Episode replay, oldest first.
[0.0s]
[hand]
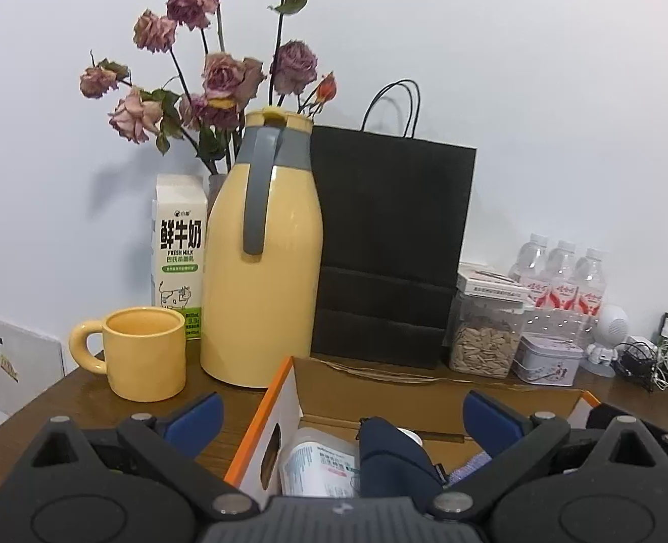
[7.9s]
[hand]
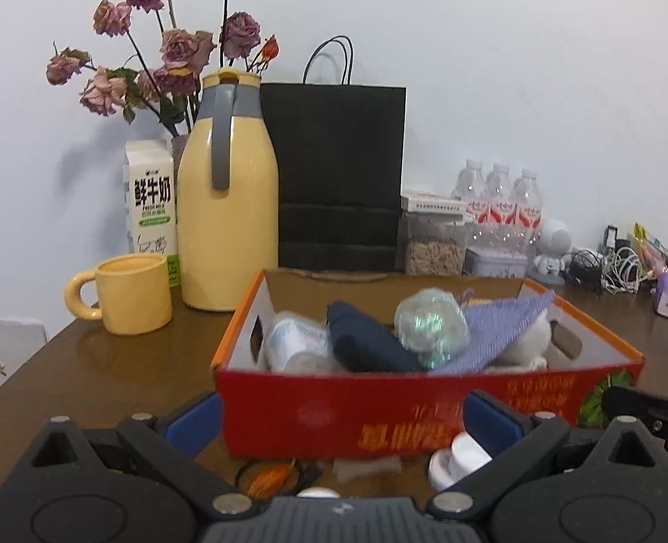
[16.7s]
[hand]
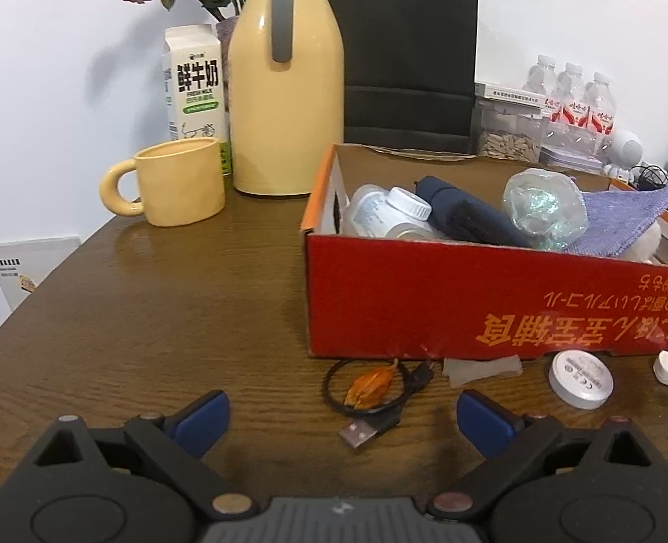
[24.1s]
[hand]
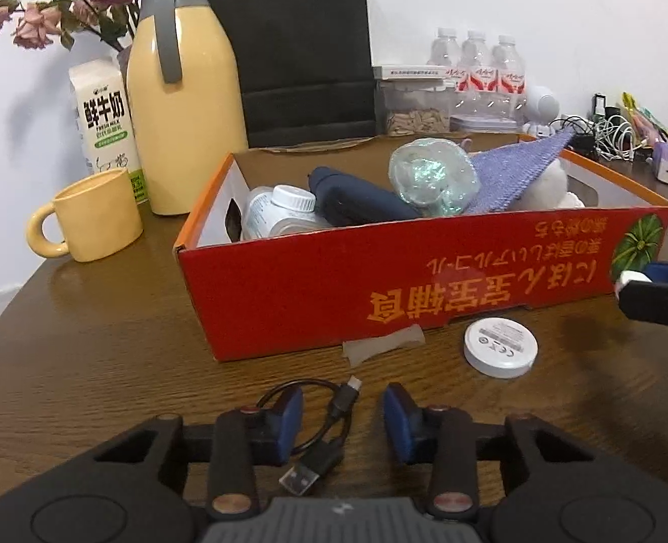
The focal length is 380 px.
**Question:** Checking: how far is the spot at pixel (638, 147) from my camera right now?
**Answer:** 24.2 in

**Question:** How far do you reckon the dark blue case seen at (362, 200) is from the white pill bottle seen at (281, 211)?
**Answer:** 2.4 in

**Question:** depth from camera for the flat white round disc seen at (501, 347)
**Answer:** 7.1 in

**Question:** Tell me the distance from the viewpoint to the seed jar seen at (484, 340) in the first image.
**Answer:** 20.4 in

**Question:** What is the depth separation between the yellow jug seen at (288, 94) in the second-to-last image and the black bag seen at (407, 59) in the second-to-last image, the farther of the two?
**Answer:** 4.0 in

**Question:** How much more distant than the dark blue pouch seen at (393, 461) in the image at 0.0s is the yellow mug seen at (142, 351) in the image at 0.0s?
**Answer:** 4.7 in

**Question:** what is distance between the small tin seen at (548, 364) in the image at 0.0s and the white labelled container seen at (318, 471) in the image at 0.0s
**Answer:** 17.8 in

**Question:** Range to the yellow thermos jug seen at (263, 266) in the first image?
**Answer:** 15.3 in

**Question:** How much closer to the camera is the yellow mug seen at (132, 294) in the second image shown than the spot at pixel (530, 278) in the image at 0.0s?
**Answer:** 7.9 in

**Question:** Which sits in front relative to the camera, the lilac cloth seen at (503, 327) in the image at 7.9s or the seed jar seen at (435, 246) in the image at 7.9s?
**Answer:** The lilac cloth

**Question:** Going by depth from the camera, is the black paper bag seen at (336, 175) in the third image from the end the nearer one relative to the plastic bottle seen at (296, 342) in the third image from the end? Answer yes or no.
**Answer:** No

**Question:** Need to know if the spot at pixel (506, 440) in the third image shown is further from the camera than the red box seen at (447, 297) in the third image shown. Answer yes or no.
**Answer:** No

